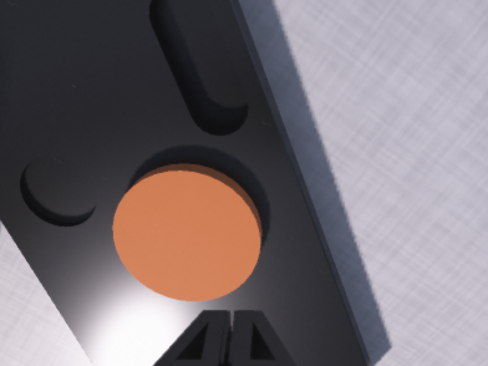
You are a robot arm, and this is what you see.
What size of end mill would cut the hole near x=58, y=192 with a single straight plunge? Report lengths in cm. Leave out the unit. 2.7
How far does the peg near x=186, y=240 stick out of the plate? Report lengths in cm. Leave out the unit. 0.7
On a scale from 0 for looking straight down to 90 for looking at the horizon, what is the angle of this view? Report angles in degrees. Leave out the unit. 23
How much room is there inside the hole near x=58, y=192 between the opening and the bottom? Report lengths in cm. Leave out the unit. 0.3
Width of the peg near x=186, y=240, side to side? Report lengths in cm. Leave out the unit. 5.1
